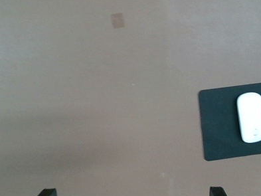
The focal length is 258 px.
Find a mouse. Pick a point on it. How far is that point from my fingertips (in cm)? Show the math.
Where the fingertips would meet: pixel (134, 192), depth: about 16.4 cm
Mouse: pixel (253, 118), depth: about 56.5 cm
Forward = object depth - fingertip depth = 56.5 - 16.4 = 40.1 cm
Right of the fingertips: about 23.6 cm
Down from the fingertips: about -1.1 cm
Straight-line distance = sqrt(forward^2 + right^2 + down^2) = sqrt(40.1^2 + 23.6^2 + (-1.1)^2) = 46.5 cm
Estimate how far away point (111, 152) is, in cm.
57.0
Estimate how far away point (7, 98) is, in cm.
54.1
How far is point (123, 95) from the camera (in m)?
0.56
